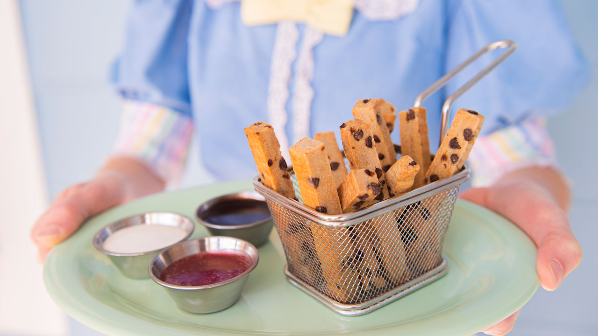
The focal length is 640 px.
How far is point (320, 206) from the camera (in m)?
0.313
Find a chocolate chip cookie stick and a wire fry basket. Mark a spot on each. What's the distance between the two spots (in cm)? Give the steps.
Chocolate chip cookie stick: at (327, 204), depth ≈ 31.6 cm
Wire fry basket: at (373, 234), depth ≈ 32.6 cm
Offset in the image plane ≈ 2.9 cm
Depth offset = 32.6 − 31.6 = 1.0 cm
Straight-line distance = √(offset in the image plane² + depth offset²) = √(2.9² + 1.0²) = 3.1 cm
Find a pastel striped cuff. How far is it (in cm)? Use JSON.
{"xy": [510, 151], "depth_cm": 52.5}
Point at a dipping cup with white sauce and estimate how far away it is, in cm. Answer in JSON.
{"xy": [141, 240], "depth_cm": 39.8}
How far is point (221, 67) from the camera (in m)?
0.562
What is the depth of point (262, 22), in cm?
54.3
